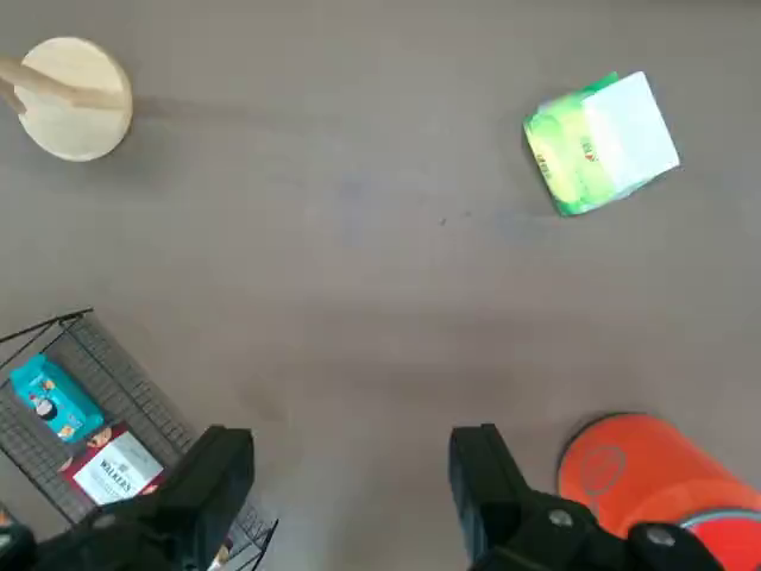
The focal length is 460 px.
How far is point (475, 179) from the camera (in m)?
0.58
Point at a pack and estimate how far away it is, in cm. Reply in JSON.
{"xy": [598, 143], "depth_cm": 50.6}
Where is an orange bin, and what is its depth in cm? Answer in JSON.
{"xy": [648, 476], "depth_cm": 47.5}
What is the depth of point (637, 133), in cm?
49.8
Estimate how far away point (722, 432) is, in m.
0.60
